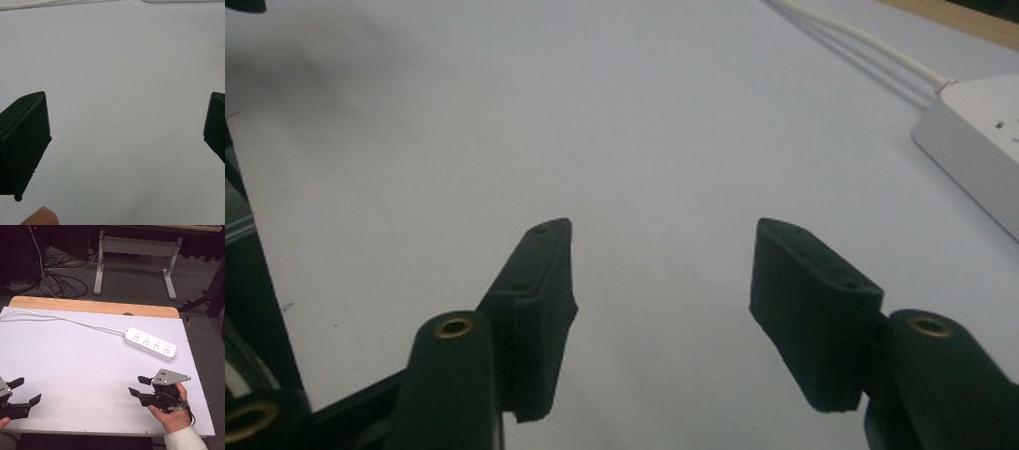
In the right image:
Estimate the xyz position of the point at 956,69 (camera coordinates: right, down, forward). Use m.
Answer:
(0.246, -0.115, 0.310)

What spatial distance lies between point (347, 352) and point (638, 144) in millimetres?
191

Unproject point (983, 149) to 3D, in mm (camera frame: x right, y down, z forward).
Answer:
(190, -40, 221)

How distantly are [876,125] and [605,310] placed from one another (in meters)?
0.217

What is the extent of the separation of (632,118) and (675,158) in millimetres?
49

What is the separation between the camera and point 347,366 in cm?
18.0

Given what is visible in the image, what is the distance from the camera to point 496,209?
0.236m

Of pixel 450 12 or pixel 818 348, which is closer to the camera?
pixel 818 348

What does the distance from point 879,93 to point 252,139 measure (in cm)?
43.1

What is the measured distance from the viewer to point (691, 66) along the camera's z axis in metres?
0.322

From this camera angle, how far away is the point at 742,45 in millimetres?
337

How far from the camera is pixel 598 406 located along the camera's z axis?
6.65 inches

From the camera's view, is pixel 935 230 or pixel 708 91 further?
pixel 708 91

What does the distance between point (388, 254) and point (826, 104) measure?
288mm

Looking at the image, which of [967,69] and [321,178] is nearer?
[321,178]

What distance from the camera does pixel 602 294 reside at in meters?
0.201

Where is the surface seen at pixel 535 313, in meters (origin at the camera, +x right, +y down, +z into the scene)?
(-0.014, 0.015, 0.070)

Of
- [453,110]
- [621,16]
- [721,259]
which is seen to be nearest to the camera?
[721,259]

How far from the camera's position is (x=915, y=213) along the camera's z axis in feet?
0.746

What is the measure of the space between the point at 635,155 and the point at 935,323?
0.206 meters

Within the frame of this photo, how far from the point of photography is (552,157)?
26.1cm

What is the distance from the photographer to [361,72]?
0.330 metres

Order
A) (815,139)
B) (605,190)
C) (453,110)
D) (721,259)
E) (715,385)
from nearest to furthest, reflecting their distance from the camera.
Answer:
(715,385), (721,259), (605,190), (815,139), (453,110)
